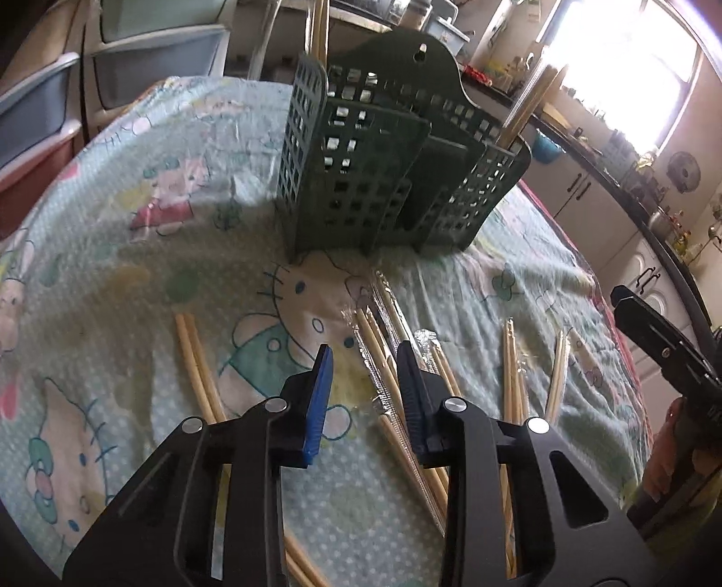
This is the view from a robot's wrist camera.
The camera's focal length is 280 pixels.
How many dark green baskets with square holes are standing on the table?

Just one

nearer the camera? the green slotted holder at (388, 163) or pixel (553, 99)

The green slotted holder at (388, 163), by the look of it.

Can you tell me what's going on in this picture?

A black gripper reaches over a table with a cartoon-patterned cloth, where chopsticks lie scattered in front of a dark green holder, with a kitchen counter and a bright window behind.

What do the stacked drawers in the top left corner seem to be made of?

They look like they're made of plastic.

I want to know how far the tablecloth at (136, 190) is from the camera. (in mm)

Roughly 166 mm.

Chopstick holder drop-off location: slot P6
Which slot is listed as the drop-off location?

Slot P6

